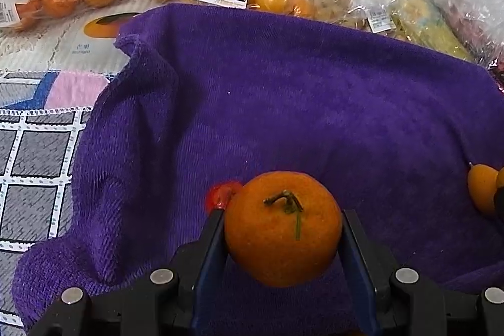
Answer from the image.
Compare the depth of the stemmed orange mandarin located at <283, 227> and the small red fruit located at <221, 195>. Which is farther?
That would be the small red fruit.
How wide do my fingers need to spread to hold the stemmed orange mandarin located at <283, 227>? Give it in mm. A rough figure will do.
Around 41 mm, I'd say.
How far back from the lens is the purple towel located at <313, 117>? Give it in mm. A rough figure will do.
Maybe 211 mm.
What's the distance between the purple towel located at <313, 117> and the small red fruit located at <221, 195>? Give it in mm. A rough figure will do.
Approximately 97 mm.
